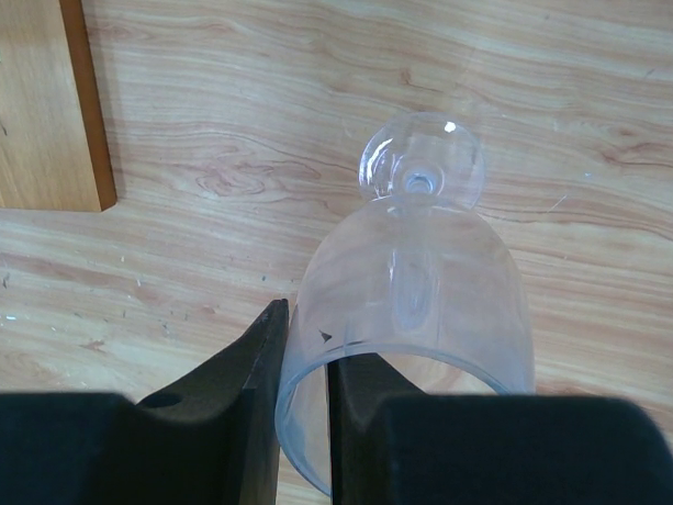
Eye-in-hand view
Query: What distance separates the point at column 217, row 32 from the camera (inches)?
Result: about 10.6 inches
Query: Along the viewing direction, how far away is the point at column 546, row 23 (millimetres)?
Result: about 246 millimetres
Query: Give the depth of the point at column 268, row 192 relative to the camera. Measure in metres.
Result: about 0.305 metres
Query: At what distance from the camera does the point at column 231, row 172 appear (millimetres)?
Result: about 303 millimetres
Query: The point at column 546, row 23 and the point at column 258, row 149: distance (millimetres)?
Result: about 174 millimetres
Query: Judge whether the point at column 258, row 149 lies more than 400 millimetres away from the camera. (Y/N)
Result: N
